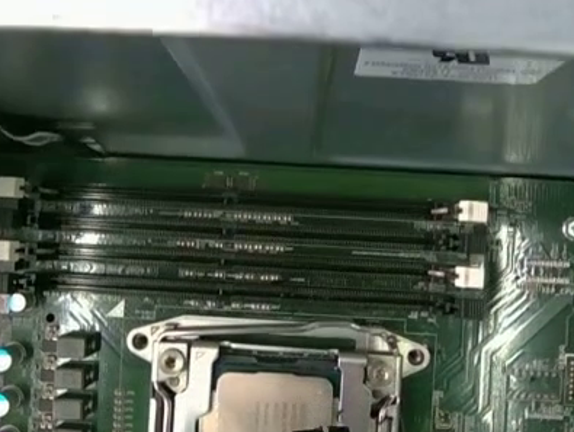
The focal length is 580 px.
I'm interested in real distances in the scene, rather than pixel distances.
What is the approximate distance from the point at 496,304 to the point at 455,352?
0.02 metres

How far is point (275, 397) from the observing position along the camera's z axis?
0.19 meters

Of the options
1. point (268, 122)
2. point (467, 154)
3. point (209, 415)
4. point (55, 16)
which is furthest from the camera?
point (209, 415)

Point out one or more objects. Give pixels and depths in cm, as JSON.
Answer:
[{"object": "cpu", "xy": [256, 425], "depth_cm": 18.7}]

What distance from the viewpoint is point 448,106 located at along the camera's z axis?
115 mm

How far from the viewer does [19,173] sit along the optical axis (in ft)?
0.65

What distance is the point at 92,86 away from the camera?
12.6cm

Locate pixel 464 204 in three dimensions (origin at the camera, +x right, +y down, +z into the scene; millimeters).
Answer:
(56, -4, 181)

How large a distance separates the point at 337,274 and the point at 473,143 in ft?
0.22

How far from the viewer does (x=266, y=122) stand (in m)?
0.14

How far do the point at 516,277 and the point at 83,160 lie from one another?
15.4 centimetres

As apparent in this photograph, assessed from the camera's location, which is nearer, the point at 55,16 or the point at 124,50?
the point at 55,16

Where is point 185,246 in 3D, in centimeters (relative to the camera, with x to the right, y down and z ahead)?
(-3.5, 1.0, 19.6)

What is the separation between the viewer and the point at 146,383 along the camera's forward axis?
19.6 centimetres

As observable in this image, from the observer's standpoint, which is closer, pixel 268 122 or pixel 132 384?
pixel 268 122

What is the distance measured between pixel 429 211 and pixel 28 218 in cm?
13.3

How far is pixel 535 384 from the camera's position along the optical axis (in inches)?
7.64

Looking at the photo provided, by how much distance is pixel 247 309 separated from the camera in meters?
0.20
